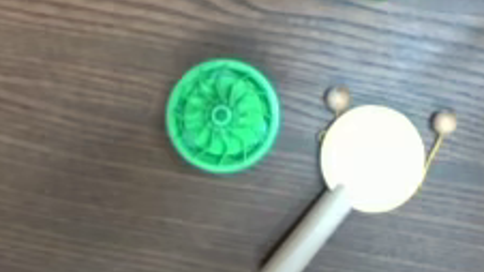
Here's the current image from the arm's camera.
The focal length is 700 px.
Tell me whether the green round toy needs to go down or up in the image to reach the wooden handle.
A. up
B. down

B.

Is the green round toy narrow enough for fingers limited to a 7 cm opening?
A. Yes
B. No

A.

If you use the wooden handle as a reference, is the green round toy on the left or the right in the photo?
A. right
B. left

B.

